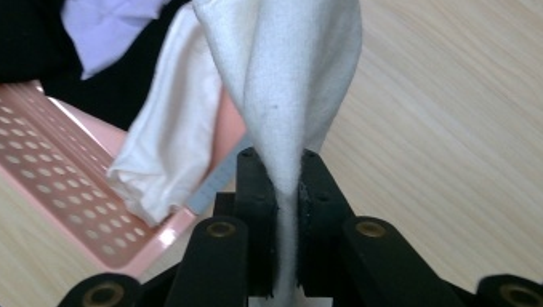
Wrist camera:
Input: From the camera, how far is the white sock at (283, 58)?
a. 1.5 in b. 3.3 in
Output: b
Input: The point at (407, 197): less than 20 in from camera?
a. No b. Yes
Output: b
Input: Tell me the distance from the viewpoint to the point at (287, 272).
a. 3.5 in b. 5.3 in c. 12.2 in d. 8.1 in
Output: a
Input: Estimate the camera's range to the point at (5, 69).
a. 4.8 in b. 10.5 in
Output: b
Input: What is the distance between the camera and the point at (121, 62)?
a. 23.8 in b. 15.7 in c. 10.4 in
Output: c
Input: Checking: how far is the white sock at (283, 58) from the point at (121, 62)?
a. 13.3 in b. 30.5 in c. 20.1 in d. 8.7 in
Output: d
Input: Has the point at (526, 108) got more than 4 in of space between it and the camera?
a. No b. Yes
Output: b
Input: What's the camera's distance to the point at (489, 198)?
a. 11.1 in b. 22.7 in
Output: a
